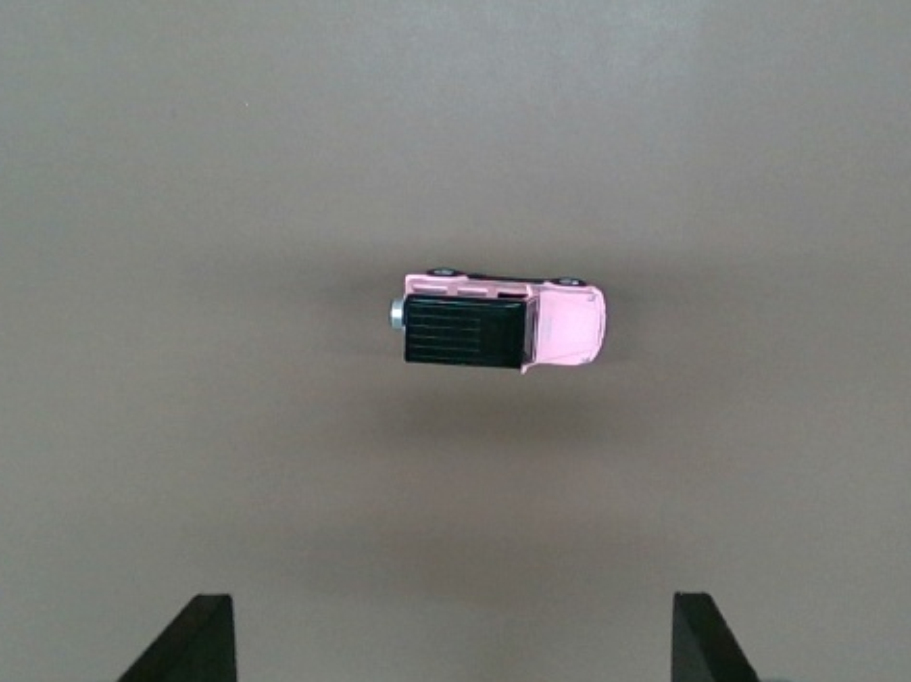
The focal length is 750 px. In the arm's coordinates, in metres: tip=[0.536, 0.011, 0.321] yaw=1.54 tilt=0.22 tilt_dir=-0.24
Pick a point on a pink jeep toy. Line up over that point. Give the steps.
Pink jeep toy: at (471, 319)
Going straight down, the gripper lands at: (502, 302)
Error right in the image: about -0.017 m
Error up in the image: about -0.009 m
Image right, in the arm's axes = (cos(yaw), sin(yaw)) = (cos(1.54), sin(1.54)) = (0.031, 1.000)
Image up, in the arm's axes = (-sin(yaw), cos(yaw)) = (-1.000, 0.031)
Move = error right * image right + error up * image up = -0.017 * (0.031, 1.000) + (-0.009) * (-1.000, 0.031) = (0.008, -0.017) m
Target = tip + move = (0.536, 0.011) + (0.008, -0.017) = (0.544, -0.006) m
Length of the move = sqrt(0.008^2 + (-0.017)^2) = 0.019 m
Lined up before the move (within 0.02 m)? 0.019 < 0.02, so yes
